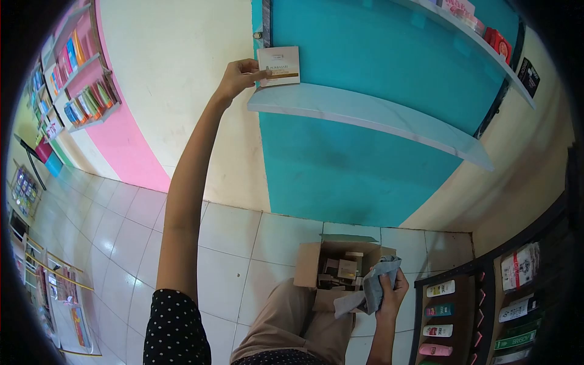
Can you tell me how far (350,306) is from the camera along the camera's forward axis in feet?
1.060

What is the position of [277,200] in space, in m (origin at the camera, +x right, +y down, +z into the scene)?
(-0.066, 0.051, 0.801)

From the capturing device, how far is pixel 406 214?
29.90 inches

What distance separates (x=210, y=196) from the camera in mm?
866

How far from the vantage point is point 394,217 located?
0.792 m

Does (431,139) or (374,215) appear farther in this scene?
(374,215)

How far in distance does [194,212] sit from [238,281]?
598mm

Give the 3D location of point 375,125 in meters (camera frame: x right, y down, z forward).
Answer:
(0.146, -0.112, 0.296)

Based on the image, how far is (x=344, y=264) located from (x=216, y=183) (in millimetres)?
636

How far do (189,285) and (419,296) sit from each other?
3.103 ft

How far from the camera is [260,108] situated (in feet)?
0.965

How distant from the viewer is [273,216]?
2.934ft

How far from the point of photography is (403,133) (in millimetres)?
292

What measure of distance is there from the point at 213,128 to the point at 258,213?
0.671m

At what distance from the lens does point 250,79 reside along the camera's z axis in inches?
11.06

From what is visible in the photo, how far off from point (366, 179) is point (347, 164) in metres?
0.106

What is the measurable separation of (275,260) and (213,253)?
287 millimetres

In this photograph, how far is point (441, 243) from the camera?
794 mm

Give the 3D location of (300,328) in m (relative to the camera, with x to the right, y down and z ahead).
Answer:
(0.024, 0.460, 0.490)
